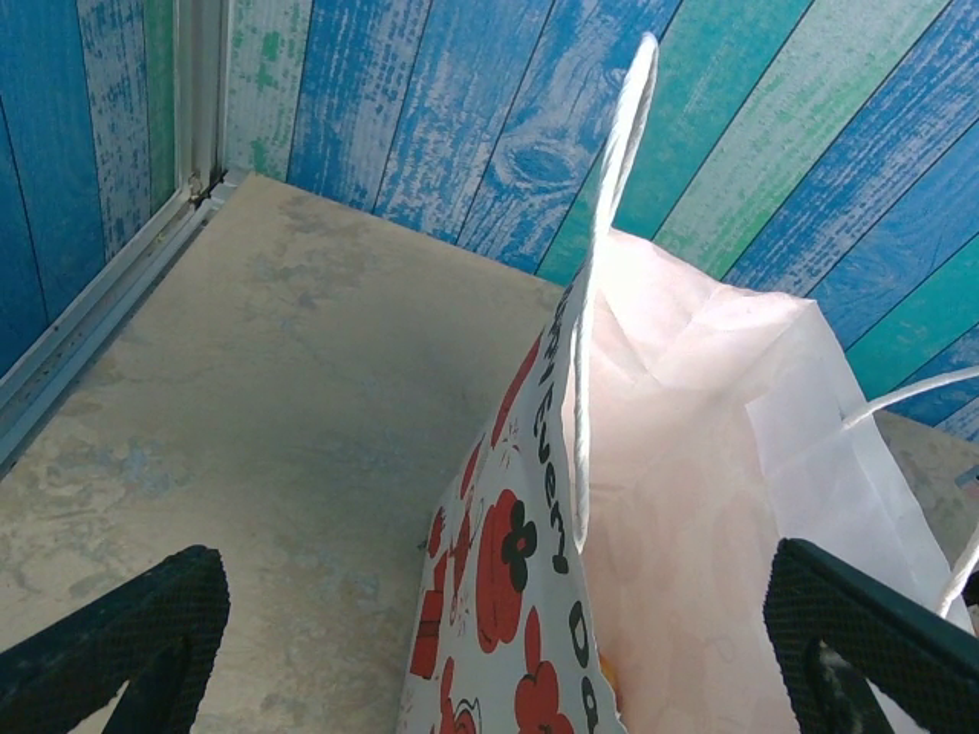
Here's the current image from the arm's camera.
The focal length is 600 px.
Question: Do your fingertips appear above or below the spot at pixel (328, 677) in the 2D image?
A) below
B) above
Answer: B

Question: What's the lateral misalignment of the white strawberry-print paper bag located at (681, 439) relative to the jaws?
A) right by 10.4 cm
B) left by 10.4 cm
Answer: A

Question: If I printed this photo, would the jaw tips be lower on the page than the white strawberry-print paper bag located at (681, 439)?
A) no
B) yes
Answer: B

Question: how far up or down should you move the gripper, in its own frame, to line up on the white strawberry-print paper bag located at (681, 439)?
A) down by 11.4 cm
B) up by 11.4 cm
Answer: A

